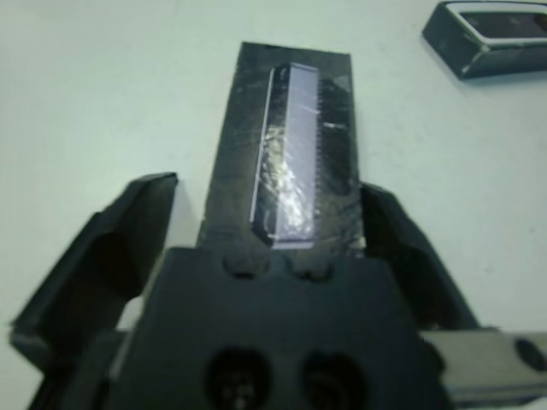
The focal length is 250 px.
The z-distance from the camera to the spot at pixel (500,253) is 108 mm.
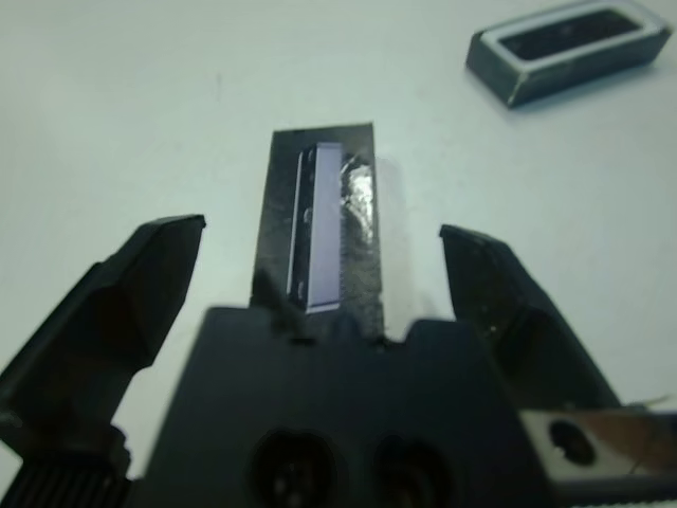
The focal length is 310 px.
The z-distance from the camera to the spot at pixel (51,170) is 215 mm.
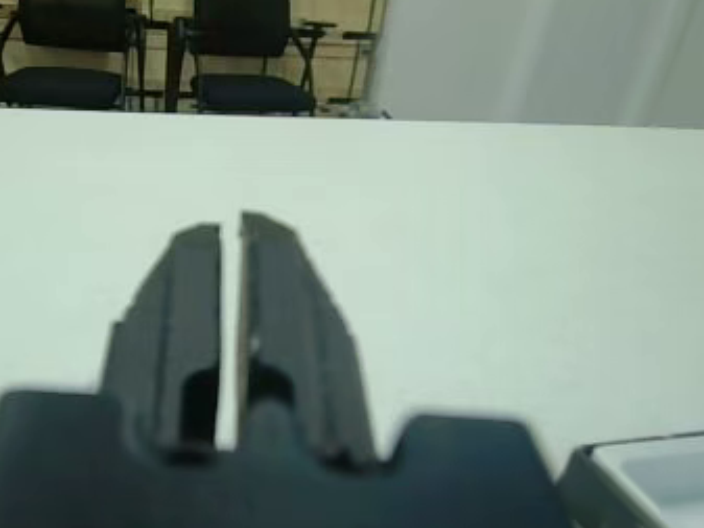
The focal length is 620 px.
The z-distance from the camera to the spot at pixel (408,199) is 477 mm.
